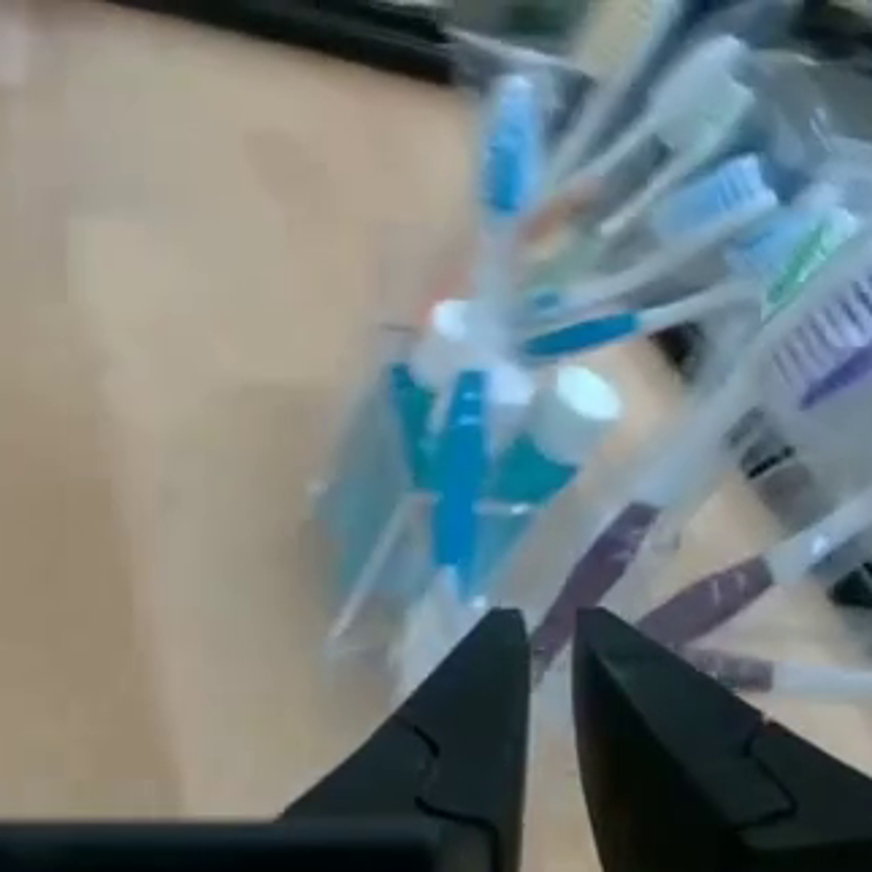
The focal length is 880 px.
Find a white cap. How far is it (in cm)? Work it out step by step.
Location: (575, 415)
Endpoints: (547, 453), (599, 377)
Apparent span = √((599 − 547)² + (453 − 377)²) = 92 px
Physical span ≈ 2.7 cm
Distance from the camera = focal length × physical span ÷ apparent span = 880 × 2.7 ÷ 92 = 25.8 cm
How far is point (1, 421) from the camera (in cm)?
28.3
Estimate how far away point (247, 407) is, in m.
0.332
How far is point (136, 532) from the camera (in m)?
0.276
